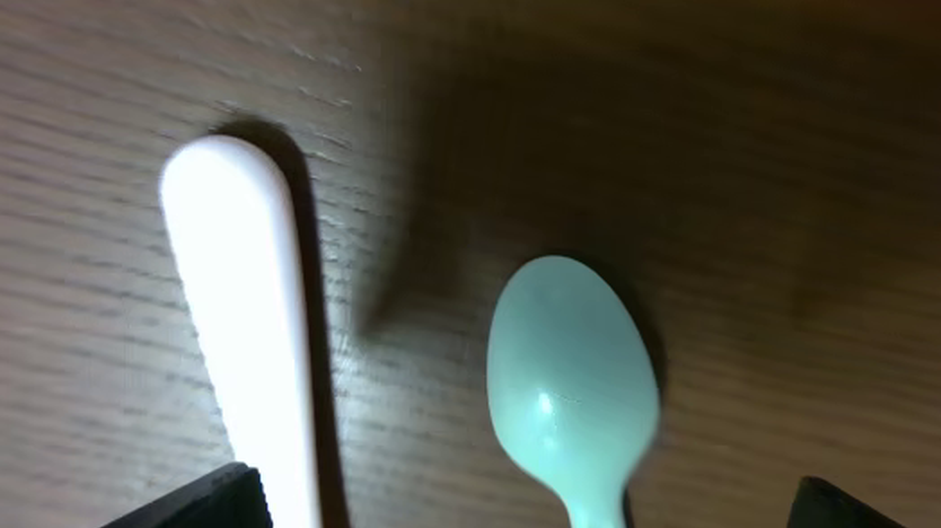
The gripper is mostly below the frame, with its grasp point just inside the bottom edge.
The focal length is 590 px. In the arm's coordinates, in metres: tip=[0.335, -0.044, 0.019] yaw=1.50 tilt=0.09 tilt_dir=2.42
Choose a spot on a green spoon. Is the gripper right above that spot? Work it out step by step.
Green spoon: at (573, 397)
Spot straight below the gripper: (512, 439)
Offset right in the picture ~ 0.012 m
Offset up in the picture ~ 0.010 m
Picture right, in the arm's axes = (cos(yaw), sin(yaw)) = (cos(1.50), sin(1.50)) = (0.071, 0.997)
Picture up, in the arm's axes = (-sin(yaw), cos(yaw)) = (-0.997, 0.071)
Move = offset right * picture right + offset up * picture up = 0.012 * (0.071, 0.997) + 0.010 * (-0.997, 0.071) = (-0.009, 0.013) m
Goal = tip + move = (0.335, -0.044) + (-0.009, 0.013) = (0.326, -0.031) m
Length of the move = sqrt((-0.009)**2 + 0.013**2) = 0.016 m
Lined up (within 0.02 m)? 0.016 < 0.02, so yes
